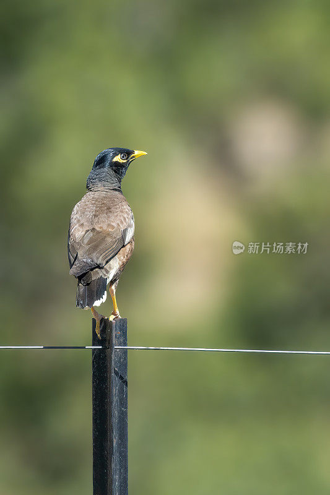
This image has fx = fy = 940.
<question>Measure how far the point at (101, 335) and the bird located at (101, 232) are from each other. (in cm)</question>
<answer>That's roughly 20.1 centimetres.</answer>
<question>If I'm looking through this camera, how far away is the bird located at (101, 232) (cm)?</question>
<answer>Roughly 110.2 centimetres.</answer>
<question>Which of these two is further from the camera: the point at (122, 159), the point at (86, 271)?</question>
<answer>That would be the point at (122, 159).</answer>
